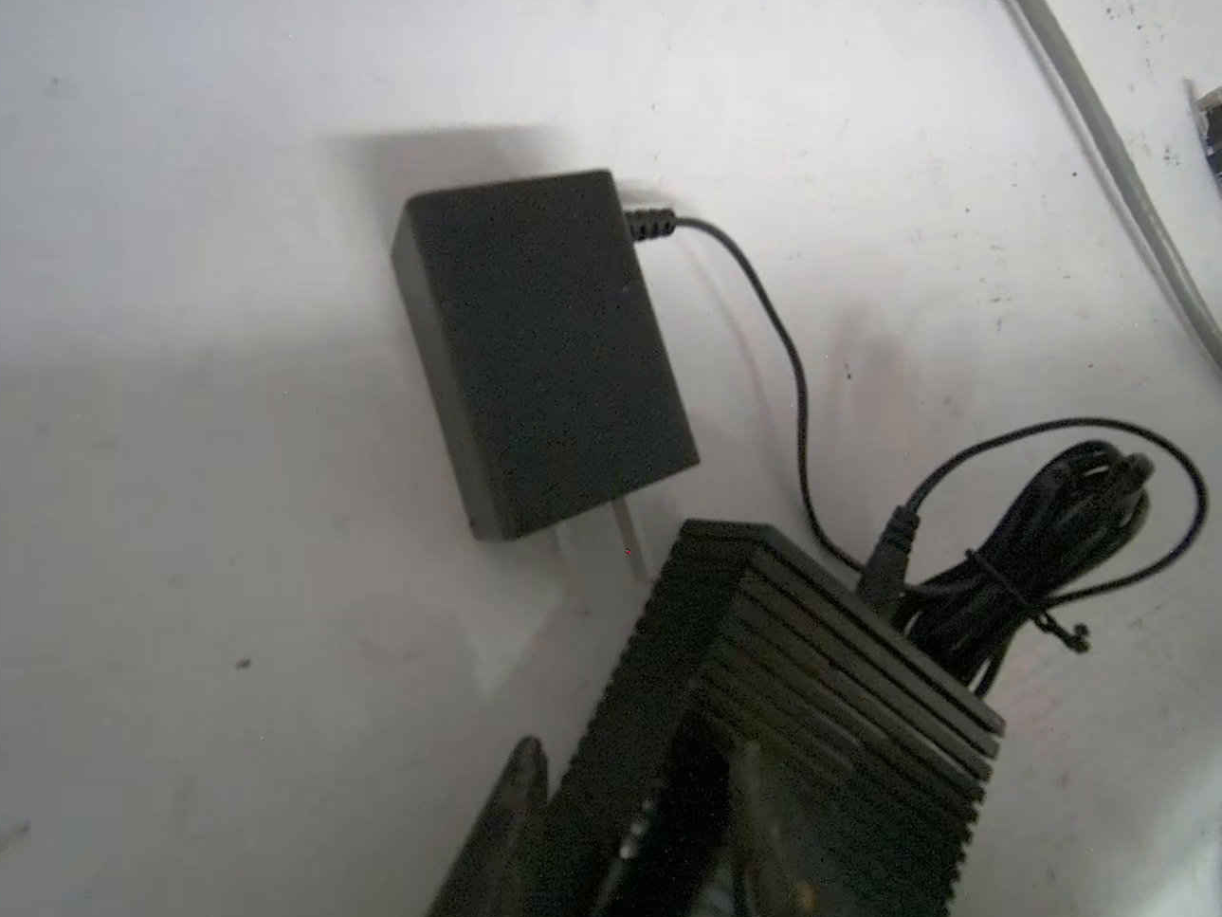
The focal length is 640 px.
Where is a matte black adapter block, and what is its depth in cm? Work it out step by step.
Position in the image: (520, 282)
Opposite edges: (493, 184), (589, 507)
Span in the image = √((589 - 493)² + (507 - 184)²) = 337 px
True span ≈ 4.7 cm
Distance from the camera = focal length × true span / span in the image = 640 × 4.7 / 337 = 8.9 cm
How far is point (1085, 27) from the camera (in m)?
0.231
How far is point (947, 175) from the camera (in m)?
0.181
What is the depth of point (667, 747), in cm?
9.0
